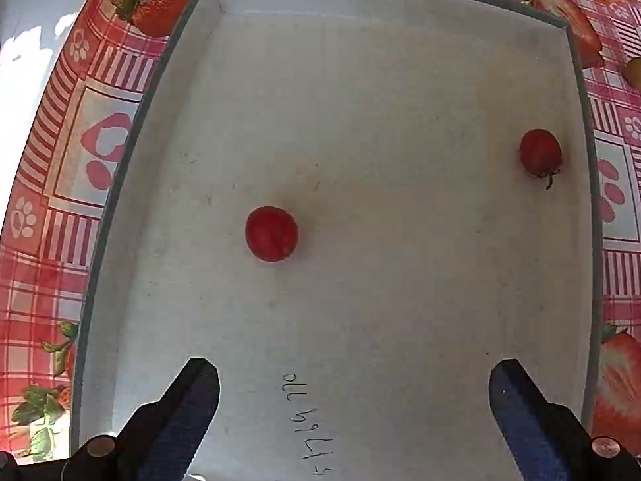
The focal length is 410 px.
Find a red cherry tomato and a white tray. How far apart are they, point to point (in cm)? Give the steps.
Red cherry tomato: at (270, 228), depth: about 16.2 cm
White tray: at (373, 106), depth: about 19.3 cm
Difference across the image: about 7.7 cm
Depth difference = 19.3 - 16.2 = 3.1 cm
Straight-line distance = sqrt(difference across the image^2 + depth difference^2) = sqrt(7.7^2 + 3.1^2) = 8.3 cm
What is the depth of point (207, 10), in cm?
18.7
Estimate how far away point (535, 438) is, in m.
0.076
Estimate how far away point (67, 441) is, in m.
0.144
